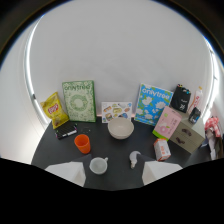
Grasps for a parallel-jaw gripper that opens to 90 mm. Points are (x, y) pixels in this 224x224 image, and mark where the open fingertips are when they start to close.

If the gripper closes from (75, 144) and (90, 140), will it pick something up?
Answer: Yes

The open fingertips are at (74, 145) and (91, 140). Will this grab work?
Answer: Yes

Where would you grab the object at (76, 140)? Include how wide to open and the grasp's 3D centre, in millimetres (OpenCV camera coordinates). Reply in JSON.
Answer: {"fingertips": [[74, 146], [91, 140]], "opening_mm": 90, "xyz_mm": [-144, 153, 398]}

